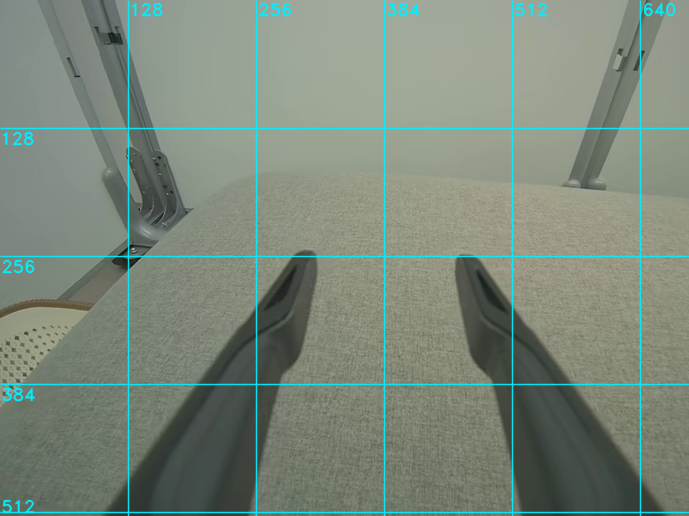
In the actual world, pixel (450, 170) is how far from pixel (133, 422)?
69.4 cm.
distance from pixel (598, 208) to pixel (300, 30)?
58.7 cm.
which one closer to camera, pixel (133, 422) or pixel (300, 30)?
Pixel (133, 422).
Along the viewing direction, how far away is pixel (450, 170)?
74.0 cm.
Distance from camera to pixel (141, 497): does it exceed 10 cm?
No.
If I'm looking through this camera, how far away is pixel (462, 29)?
58.6 cm.
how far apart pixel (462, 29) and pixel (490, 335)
68.5 cm.
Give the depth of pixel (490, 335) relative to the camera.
7.5 cm.
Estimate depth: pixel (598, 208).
36.7 cm.
